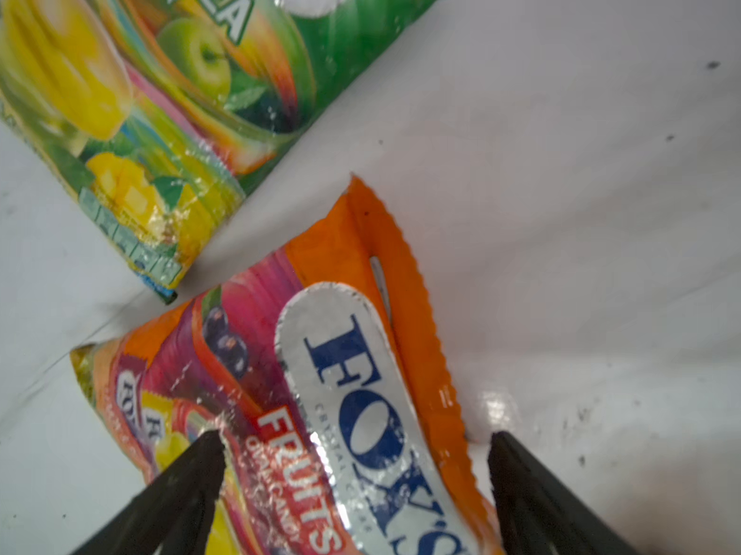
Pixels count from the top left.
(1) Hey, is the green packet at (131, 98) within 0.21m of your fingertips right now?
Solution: yes
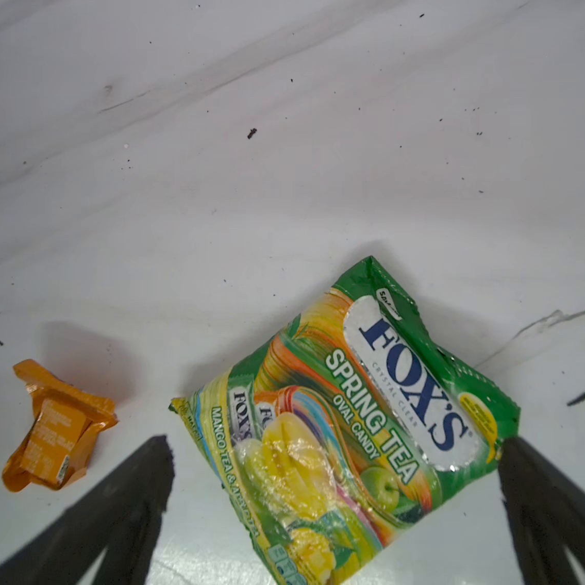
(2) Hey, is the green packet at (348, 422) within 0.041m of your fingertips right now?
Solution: no
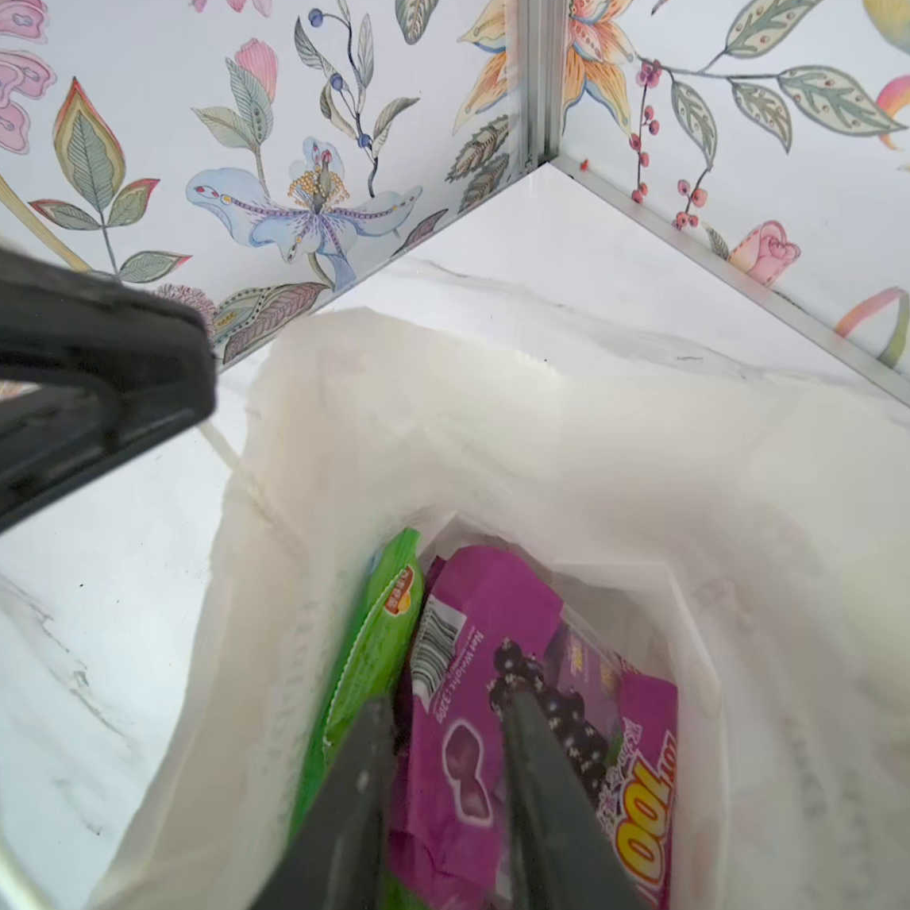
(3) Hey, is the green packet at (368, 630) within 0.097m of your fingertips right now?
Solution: no
